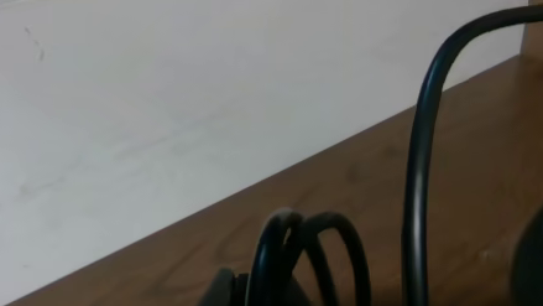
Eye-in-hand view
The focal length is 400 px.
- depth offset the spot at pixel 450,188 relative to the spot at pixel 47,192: 10.0 cm
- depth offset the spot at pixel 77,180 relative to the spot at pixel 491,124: -20.3 cm
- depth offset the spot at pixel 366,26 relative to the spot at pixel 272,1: 10.4 cm
